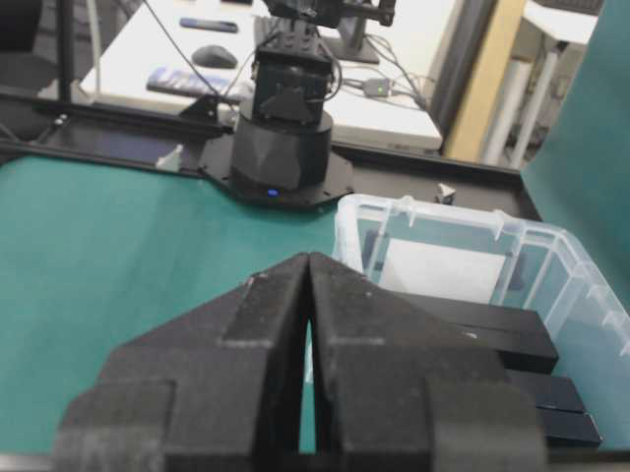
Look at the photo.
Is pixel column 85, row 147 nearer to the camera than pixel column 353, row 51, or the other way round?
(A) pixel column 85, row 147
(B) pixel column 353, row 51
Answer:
A
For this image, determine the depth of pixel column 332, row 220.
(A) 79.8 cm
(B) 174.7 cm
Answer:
A
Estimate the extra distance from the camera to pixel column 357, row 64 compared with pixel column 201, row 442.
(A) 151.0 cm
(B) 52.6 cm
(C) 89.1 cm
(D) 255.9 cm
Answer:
A
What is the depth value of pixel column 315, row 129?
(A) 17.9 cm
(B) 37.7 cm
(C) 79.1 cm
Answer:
C
